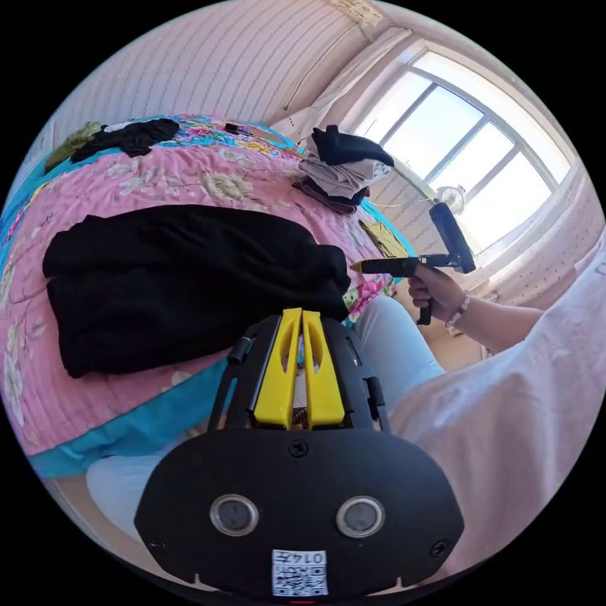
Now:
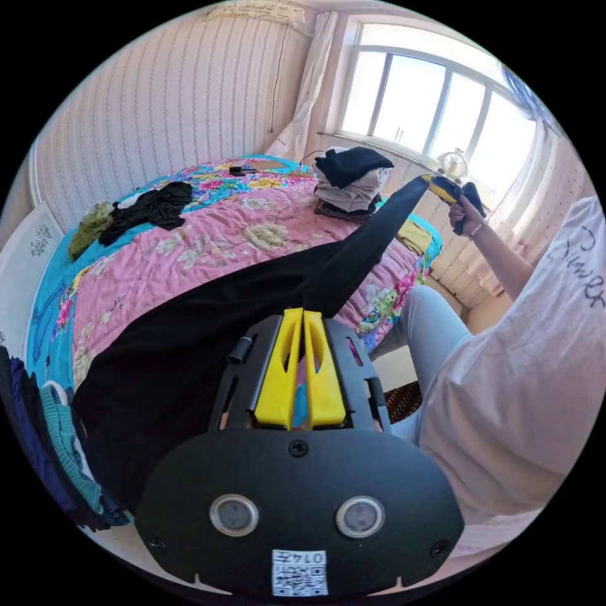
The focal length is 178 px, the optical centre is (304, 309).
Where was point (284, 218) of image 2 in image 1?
[255, 177]
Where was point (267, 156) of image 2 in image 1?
[271, 129]
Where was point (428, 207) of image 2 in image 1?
[412, 231]
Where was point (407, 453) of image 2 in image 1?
on the gripper
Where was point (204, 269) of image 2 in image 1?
[137, 198]
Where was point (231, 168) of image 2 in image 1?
[227, 125]
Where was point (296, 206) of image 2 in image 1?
[274, 172]
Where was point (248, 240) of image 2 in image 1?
[202, 184]
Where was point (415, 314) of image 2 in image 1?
[374, 324]
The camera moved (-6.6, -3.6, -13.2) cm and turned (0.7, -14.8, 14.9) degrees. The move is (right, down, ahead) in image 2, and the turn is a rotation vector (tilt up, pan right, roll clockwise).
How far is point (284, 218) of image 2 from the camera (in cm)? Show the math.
Same point in image 1: (255, 177)
Lens distortion: too large to triangulate
Estimated depth ≈ 71.5 cm
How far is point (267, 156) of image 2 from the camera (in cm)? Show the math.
Same point in image 1: (271, 129)
Lens distortion: too large to triangulate
Estimated depth ≈ 153.0 cm
